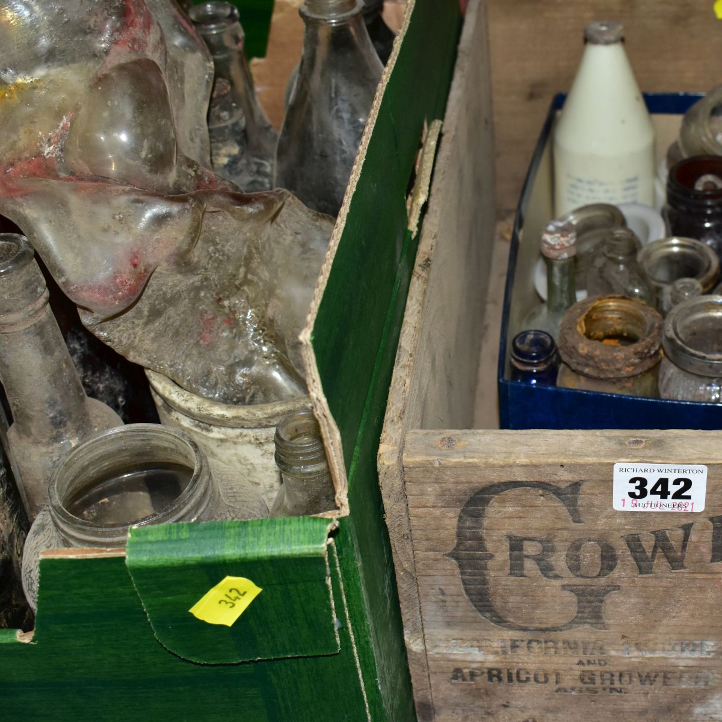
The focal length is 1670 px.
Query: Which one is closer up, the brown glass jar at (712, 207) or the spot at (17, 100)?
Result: The spot at (17, 100)
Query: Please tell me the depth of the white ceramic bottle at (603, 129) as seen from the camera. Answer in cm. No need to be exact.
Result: 124 centimeters
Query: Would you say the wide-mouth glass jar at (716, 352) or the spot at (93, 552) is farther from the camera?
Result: The wide-mouth glass jar at (716, 352)
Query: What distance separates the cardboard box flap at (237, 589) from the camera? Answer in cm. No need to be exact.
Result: 82 centimeters
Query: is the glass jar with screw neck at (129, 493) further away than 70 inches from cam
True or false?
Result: False
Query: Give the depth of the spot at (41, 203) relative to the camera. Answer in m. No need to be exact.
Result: 0.88 meters
